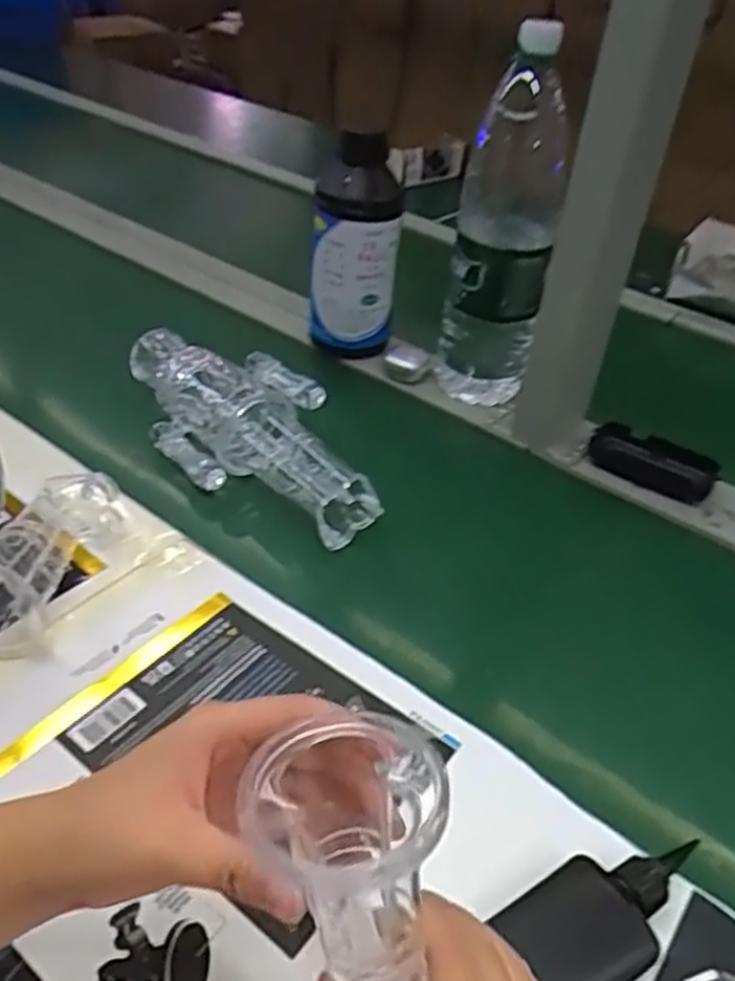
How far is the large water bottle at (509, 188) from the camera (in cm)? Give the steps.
Edges: (547, 18), (471, 404)
Actual span ≈ 35.5 cm
Span in the image = √((547 − 471)² + (404 − 18)²) = 393 px
Focal length ≈ 780 px
Depth = focal length × actual span ÷ span in the image = 780 × 35.5 ÷ 393 = 70.5 cm
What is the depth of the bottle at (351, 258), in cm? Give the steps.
Edges: (361, 133), (351, 358)
Actual span ≈ 22.4 cm
Span in the image = √((361 − 351)² + (358 − 133)²) = 225 px
Depth = focal length × actual span ÷ span in the image = 780 × 22.4 ÷ 225 = 77.7 cm
